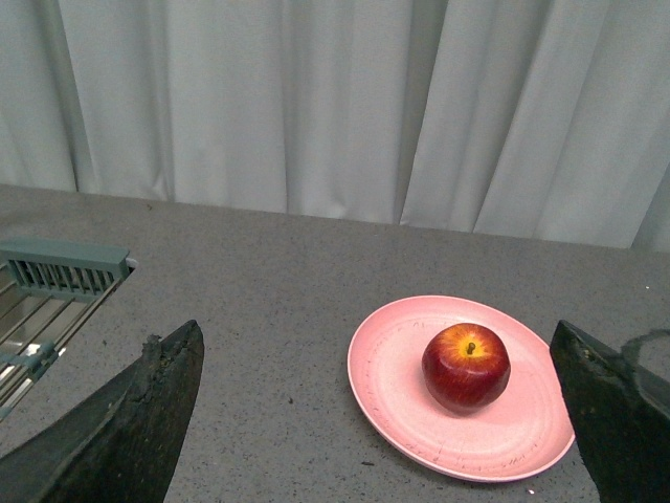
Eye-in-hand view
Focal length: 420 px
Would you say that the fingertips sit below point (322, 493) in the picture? no
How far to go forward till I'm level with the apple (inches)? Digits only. 7.7
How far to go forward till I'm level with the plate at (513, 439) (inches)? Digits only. 6.8
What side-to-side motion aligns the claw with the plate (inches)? 6.2 to the right
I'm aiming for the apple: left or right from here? right
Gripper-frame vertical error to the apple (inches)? 8.1 down
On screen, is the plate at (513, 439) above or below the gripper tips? below
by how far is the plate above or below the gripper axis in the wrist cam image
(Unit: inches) 10.8 down
